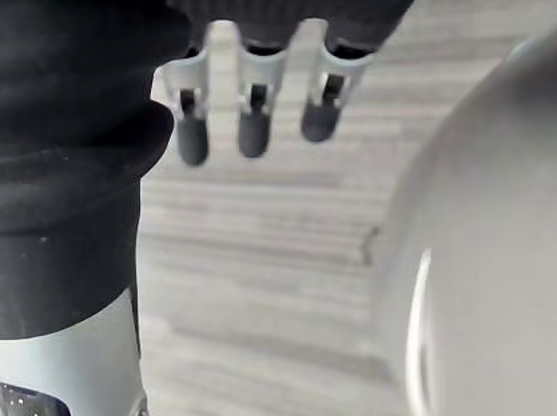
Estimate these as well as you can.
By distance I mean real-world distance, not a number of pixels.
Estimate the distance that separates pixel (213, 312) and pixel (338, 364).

0.205 meters

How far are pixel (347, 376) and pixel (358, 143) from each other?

0.321 meters

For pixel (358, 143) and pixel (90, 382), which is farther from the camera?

pixel (358, 143)

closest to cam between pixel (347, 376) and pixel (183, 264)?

pixel (347, 376)

